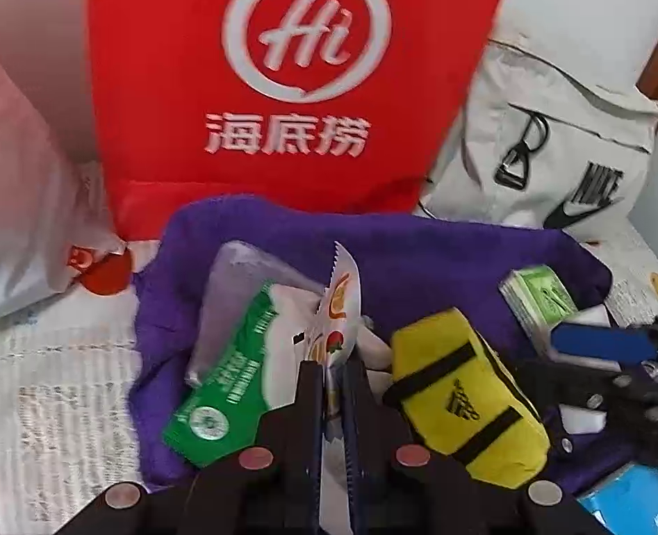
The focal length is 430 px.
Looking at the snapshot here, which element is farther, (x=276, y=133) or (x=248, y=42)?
(x=276, y=133)

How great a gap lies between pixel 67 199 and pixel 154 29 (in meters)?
0.121

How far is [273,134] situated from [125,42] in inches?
3.92

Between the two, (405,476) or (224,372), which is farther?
(224,372)

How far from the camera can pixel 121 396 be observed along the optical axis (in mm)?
206

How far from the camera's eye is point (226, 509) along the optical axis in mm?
59

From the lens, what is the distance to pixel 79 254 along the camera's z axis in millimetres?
244

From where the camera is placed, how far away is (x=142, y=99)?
198 millimetres

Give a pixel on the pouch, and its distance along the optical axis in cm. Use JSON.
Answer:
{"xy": [468, 398], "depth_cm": 21.3}

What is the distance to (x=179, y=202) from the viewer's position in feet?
0.849

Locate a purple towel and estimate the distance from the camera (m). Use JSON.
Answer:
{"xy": [406, 249], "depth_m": 0.307}

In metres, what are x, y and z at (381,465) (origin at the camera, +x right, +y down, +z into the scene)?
(0.010, 0.037, 0.073)

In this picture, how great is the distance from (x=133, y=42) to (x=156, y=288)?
128 millimetres

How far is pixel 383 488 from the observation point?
0.226 feet

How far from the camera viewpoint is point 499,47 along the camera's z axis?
0.272m

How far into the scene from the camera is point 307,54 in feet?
0.655

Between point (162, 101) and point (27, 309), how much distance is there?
0.153 metres

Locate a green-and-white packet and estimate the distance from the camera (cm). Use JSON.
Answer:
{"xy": [239, 374], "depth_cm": 20.3}

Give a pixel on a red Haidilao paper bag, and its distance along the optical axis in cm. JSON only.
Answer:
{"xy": [294, 12], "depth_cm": 18.0}

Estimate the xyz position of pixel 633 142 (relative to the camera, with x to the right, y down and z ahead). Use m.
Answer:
(0.326, -0.133, 0.357)

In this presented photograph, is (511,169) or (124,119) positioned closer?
(124,119)
